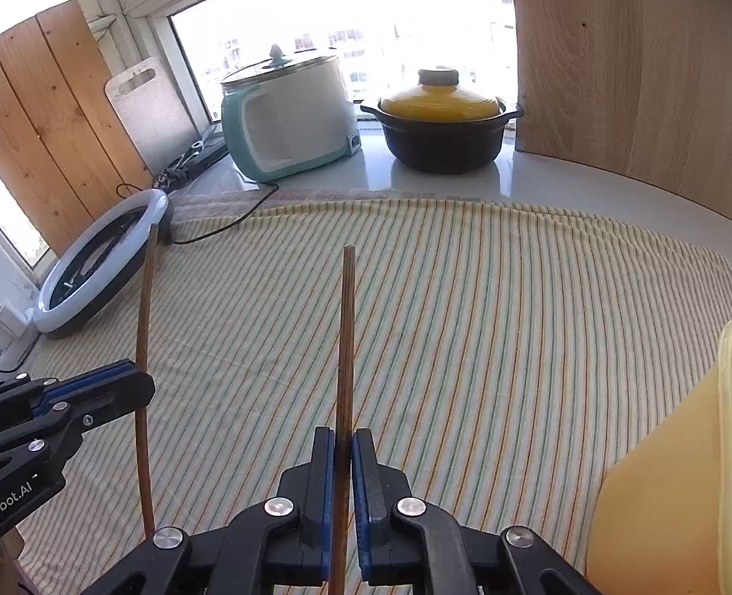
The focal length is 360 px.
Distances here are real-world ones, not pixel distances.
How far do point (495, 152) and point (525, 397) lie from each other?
309mm

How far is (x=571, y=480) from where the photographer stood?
0.547ft

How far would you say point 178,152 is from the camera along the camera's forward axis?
2.004 feet

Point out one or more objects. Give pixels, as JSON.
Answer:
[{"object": "yellow utensil holder", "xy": [675, 497]}]

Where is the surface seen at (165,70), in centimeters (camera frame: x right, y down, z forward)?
(-37.8, -47.2, 52.0)

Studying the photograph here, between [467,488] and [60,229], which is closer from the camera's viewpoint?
[467,488]

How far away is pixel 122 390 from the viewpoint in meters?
0.122

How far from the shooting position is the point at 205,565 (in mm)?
53

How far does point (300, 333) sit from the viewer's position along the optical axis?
0.268 metres

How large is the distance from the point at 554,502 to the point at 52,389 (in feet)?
0.882

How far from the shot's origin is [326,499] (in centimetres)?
7.9

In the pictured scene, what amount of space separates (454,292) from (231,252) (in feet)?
0.743

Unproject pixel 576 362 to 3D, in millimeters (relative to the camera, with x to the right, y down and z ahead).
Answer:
(151, 41, 219)

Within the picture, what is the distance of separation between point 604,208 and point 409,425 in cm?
34.2

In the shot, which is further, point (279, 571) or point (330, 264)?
point (330, 264)

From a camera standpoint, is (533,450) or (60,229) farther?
(60,229)

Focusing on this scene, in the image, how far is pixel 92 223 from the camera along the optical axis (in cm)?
45.9

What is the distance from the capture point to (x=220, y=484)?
19.2 centimetres
